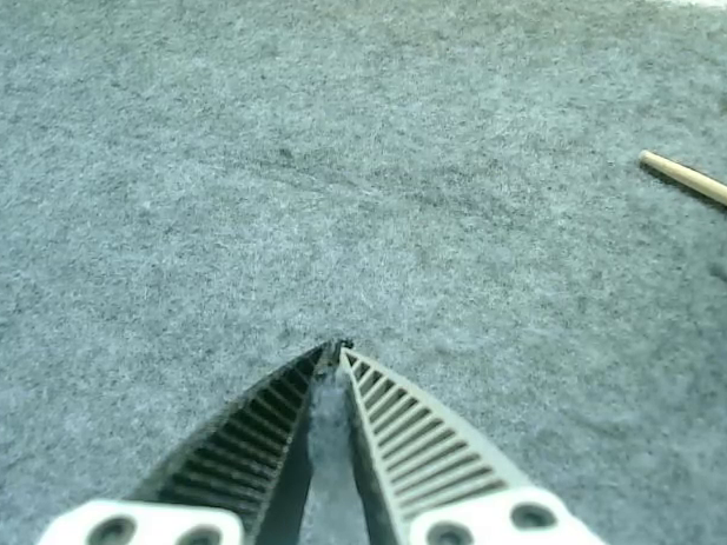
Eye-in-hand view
Prompt: is pixel (455, 6) behind pixel (80, 400) depth-wise
(Y/N)
Response: Y

Prompt: Work out how far pixel (625, 194) is from the camera's viewpoint. (Unit: mm)
Response: 195

Prompt: Can you tell how far pixel (566, 82) is from the camera? (Unit: mm)
Response: 224

Prompt: Please verify whether the lens is less than 300 millimetres from pixel (605, 424). (Y/N)
Response: Y

